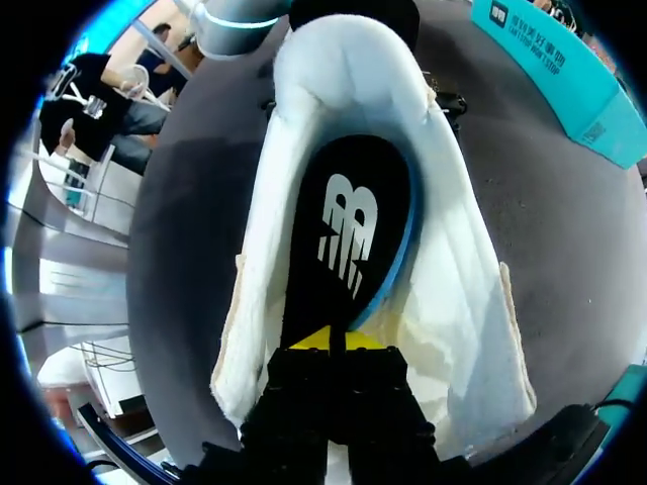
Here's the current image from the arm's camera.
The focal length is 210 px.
**The point at [343, 208] further away than the point at [225, 131]? Reply YES or NO.**
NO

**Tell me the distance from the viewpoint to the point at [198, 152]. Answer in a sentence.**
Measured from the camera, the point at [198, 152] is 0.201 m away.

**what depth is the point at [212, 199] at
Answer in a sentence.**
The picture puts the point at [212, 199] at a depth of 0.181 m.

**Work out how far the point at [237, 253] is from the camera's viewpoint. Answer in a sentence.**
The point at [237, 253] sits 0.166 m from the camera.

**At what distance from the camera does the point at [212, 323] appear? Answer in a sentence.**
The picture puts the point at [212, 323] at a depth of 0.160 m.

**From where this photo was taken, how far away is the point at [373, 204]? Answer in a sentence.**
The point at [373, 204] has a depth from the camera of 0.104 m.

**what is distance between the point at [343, 208] and the point at [212, 323]
Answer in a sentence.**
The segment joining the point at [343, 208] and the point at [212, 323] has a length of 0.156 m.

